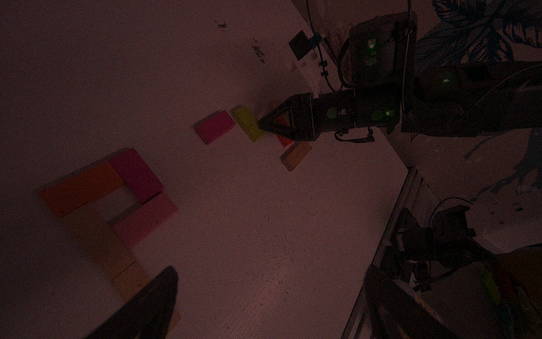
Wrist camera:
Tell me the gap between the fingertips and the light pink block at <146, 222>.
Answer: 18.4 centimeters.
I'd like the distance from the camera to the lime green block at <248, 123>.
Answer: 33.6 centimeters.
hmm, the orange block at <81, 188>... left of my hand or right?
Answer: Left.
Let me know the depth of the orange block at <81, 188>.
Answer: 19.8 centimeters.
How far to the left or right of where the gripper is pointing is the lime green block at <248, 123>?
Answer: Left 3.8 centimeters.
